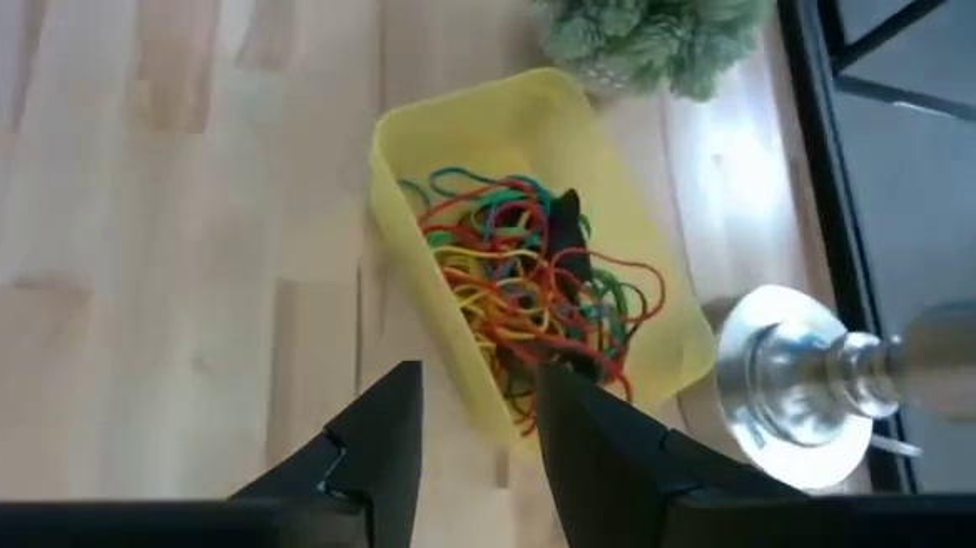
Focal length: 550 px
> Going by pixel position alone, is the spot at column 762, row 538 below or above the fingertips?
Below
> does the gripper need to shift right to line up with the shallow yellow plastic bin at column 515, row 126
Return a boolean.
True
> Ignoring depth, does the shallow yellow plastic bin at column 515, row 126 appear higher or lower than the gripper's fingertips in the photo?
Higher
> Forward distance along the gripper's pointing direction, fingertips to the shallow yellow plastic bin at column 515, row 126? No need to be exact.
Approximately 26 cm
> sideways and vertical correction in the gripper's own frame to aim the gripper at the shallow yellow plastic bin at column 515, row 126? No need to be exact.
4 cm to the right; 4 cm up
